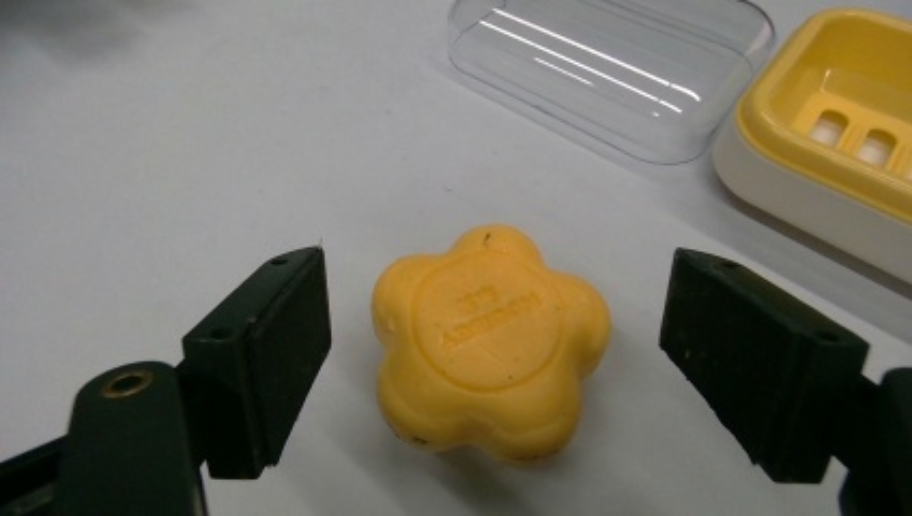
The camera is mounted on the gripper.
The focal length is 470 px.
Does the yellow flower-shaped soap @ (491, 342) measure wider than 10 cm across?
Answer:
nope
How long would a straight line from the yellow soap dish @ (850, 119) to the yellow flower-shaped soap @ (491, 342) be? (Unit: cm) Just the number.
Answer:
18.3
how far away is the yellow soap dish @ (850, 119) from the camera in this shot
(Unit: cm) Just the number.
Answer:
18.6
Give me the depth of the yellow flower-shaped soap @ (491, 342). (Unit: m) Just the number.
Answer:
0.111
